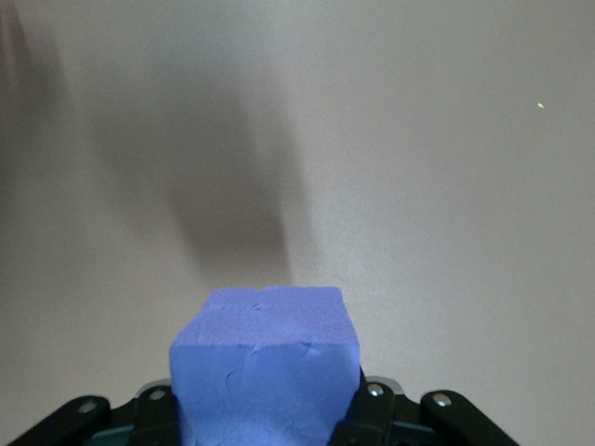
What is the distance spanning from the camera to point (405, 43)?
254 millimetres

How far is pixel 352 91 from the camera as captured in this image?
25.6cm

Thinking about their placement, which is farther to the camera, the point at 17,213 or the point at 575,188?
the point at 575,188

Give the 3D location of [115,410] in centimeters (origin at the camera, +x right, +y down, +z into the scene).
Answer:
(-5.8, 5.9, 11.3)

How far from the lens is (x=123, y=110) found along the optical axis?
0.247m

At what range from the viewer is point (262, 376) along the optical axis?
4.27 inches

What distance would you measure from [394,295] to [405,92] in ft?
0.497

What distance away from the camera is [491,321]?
284 millimetres

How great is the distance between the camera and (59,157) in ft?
0.816

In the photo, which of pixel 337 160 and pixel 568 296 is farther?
pixel 568 296

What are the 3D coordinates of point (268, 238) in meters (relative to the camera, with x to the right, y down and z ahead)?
(-0.023, 0.010, 0.266)

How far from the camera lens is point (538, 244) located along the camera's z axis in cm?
27.8

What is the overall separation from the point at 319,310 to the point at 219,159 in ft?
0.520

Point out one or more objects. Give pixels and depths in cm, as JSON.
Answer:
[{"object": "purple block", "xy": [265, 367], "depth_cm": 10.8}]

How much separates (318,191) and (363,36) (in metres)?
0.114

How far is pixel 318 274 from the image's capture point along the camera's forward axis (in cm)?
27.1

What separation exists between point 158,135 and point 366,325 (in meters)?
0.208
